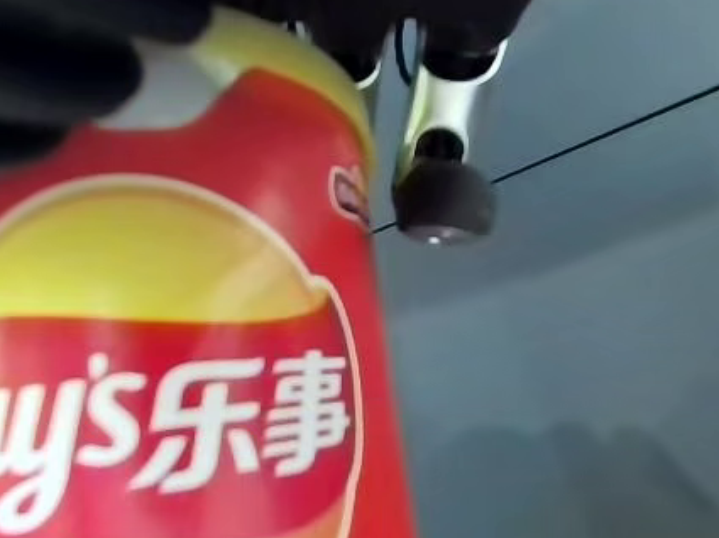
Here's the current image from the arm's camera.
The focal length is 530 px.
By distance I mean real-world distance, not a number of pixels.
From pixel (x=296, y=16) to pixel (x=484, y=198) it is 6 centimeters.
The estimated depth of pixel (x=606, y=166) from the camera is 22 centimeters.
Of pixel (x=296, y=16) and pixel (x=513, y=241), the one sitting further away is pixel (x=513, y=241).
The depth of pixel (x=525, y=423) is 25 centimeters.
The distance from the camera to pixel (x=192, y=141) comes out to 6 centimeters.
